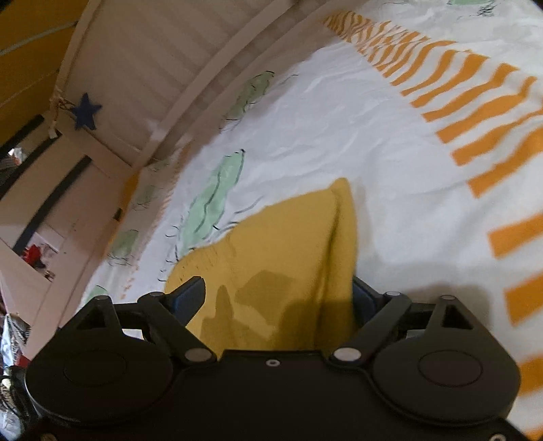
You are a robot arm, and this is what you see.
camera range to the spot at pixel (354, 180): 179 millimeters
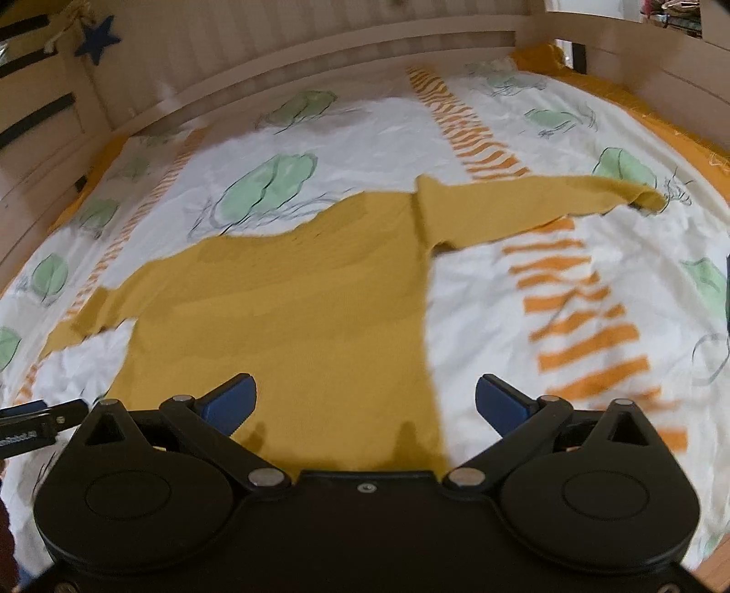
camera range to the spot at pixel (460, 276): 335 millimeters
